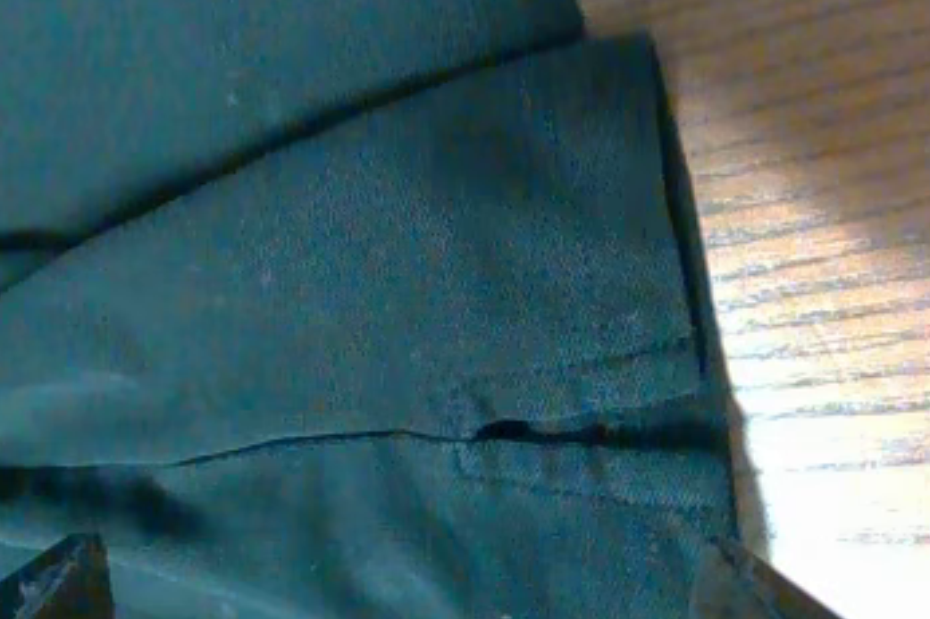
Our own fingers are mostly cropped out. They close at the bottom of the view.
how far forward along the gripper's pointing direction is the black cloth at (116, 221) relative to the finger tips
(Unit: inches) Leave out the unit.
4.6
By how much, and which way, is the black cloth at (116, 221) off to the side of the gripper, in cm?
left: 6.7
